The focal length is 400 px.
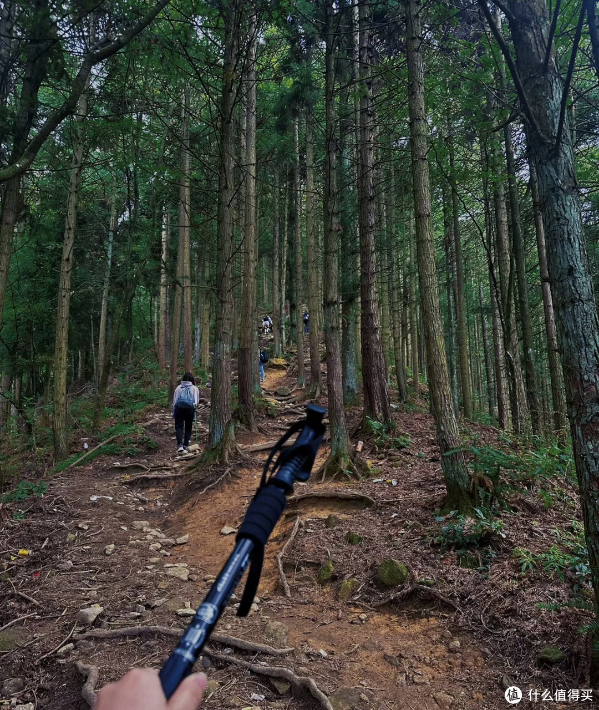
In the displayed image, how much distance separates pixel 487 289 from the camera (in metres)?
29.3

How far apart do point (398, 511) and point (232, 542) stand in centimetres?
234

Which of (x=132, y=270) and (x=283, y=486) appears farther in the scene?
(x=132, y=270)

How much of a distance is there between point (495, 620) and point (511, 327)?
7174 millimetres

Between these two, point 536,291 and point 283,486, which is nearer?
point 283,486

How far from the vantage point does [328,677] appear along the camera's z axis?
2932 mm

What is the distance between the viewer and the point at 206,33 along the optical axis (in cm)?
742

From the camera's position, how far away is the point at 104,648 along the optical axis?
3.13m

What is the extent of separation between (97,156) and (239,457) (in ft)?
33.0

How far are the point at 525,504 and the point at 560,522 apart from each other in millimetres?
387

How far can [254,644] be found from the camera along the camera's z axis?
317 cm

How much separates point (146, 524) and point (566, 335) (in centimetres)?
629

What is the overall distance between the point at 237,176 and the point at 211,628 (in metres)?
12.7

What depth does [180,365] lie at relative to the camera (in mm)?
22391

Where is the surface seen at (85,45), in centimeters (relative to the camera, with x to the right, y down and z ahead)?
(-237, -344, 446)

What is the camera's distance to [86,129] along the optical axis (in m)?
7.76

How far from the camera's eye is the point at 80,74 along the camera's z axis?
4.19 metres

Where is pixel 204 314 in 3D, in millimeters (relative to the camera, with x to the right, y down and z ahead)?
(-4542, -1958, 19312)

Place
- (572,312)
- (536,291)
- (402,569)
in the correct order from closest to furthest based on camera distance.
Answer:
(572,312) < (402,569) < (536,291)

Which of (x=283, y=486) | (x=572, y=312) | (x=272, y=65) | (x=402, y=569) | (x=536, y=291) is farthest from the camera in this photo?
(x=536, y=291)

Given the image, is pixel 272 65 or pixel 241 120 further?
pixel 241 120

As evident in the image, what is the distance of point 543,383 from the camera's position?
21.4m

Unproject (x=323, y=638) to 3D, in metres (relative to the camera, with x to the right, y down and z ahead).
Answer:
(0.20, 2.41, 3.43)
